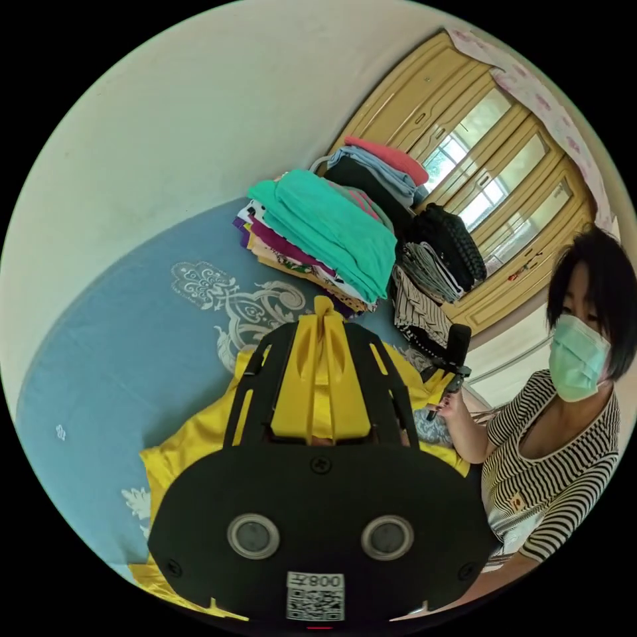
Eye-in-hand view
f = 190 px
How far off is the spot at column 212, row 251 from whoever took this picture?
A) 67.4 centimeters
B) 34.6 centimeters
C) 131.5 centimeters
D) 256.4 centimeters
=> B
closer one? the spot at column 279, row 456 / the spot at column 357, row 257
A) the spot at column 357, row 257
B) the spot at column 279, row 456
=> B
From the camera's point of view, is the spot at column 486, row 298 or the spot at column 426, row 346 farther away?
A) the spot at column 426, row 346
B) the spot at column 486, row 298
=> B
closer to camera: the spot at column 402, row 312 or the spot at column 257, row 306?
A) the spot at column 257, row 306
B) the spot at column 402, row 312
=> A
Length of the straight line joining the spot at column 357, row 257 and the spot at column 257, row 306?
A) 21.1 centimeters
B) 14.9 centimeters
C) 29.8 centimeters
D) 42.3 centimeters
=> A
